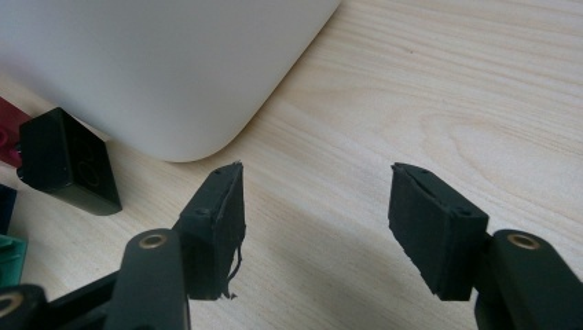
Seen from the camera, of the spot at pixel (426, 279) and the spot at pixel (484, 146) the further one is the spot at pixel (484, 146).
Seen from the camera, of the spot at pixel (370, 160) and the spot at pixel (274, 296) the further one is the spot at pixel (370, 160).
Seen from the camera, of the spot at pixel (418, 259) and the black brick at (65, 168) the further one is the black brick at (65, 168).
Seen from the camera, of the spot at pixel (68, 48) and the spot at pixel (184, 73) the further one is the spot at pixel (184, 73).
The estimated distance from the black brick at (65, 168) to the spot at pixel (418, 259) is fourteen centimetres.
